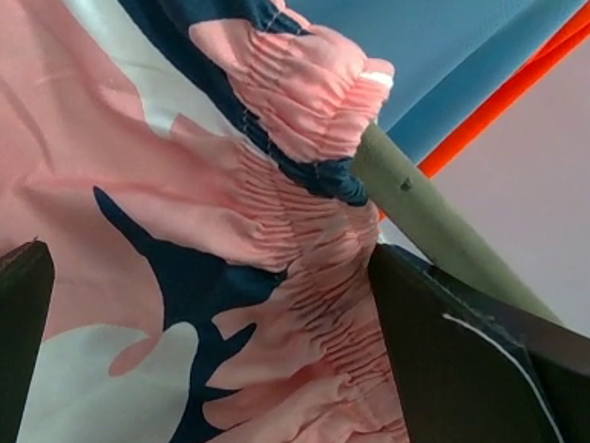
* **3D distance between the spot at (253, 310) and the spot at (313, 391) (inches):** 1.0
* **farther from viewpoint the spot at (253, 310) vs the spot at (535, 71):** spot at (535, 71)
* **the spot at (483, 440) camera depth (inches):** 3.8
